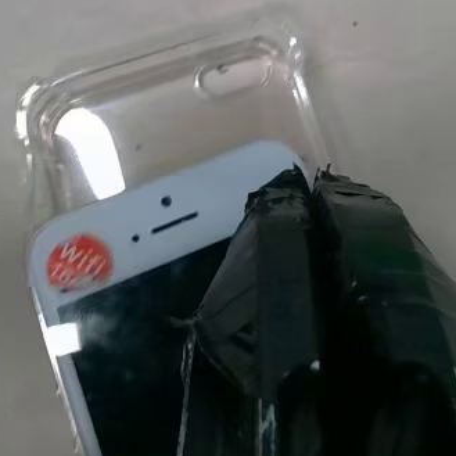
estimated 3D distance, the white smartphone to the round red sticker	1.3 cm
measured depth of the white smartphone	9.4 cm
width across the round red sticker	1.1 cm
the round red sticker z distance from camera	9.6 cm
